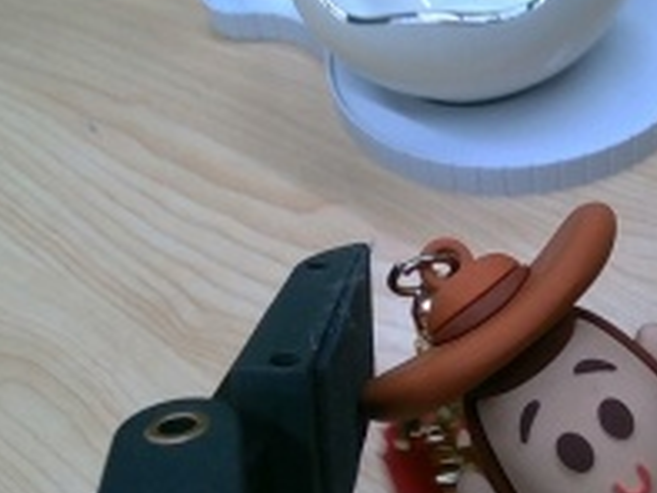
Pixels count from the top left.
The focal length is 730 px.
[INFO] depth at pixel (228,28): 385 millimeters
[INFO] depth to pixel (218,78): 369 millimeters
[INFO] nearest pick (pixel (135,274), pixel (391,48)): Pixel (391,48)
